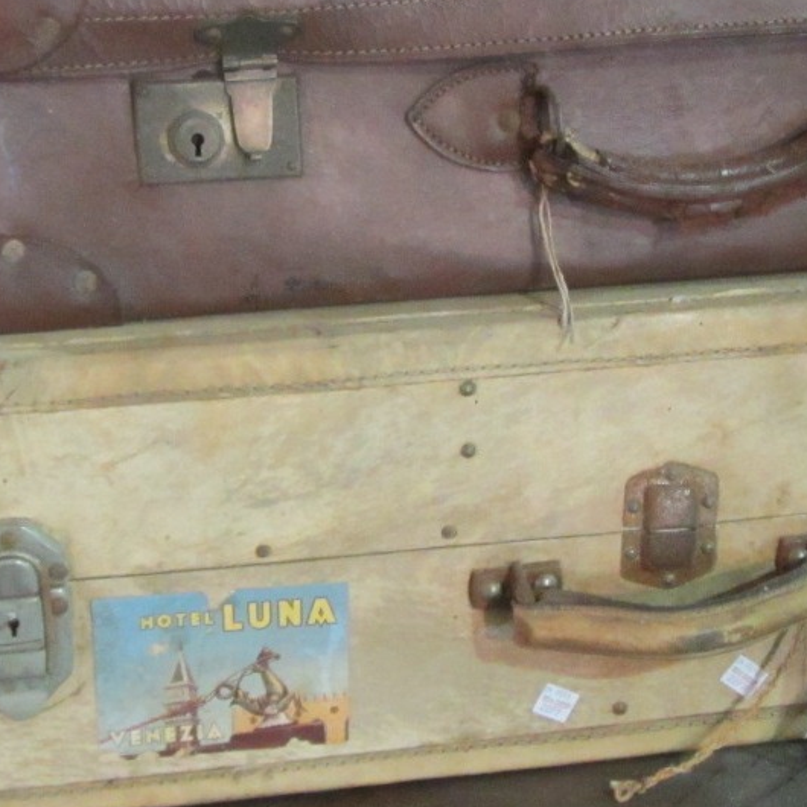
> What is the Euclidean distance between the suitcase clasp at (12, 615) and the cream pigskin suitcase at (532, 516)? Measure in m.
0.224
